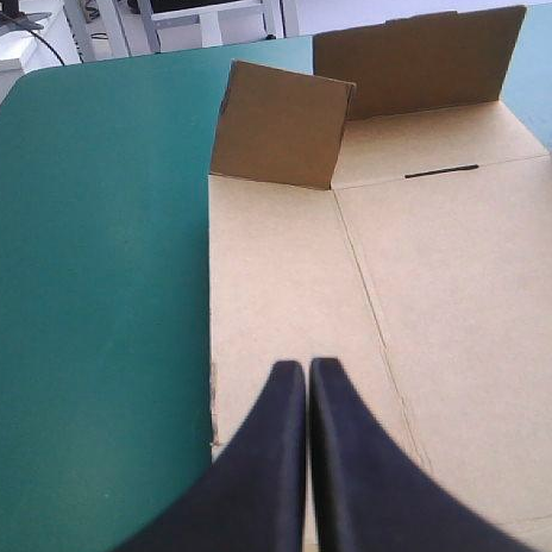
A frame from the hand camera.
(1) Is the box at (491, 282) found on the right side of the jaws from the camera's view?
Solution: Yes
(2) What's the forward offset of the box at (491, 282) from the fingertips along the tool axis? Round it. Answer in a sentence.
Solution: Moving straight along its axis, the tool tip reaches the level of the box at (491, 282) after 9 in.
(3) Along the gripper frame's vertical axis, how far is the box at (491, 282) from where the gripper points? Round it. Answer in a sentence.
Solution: The up/down offset of the box at (491, 282) from the tool axis, in the gripper frame, is 3 in down.
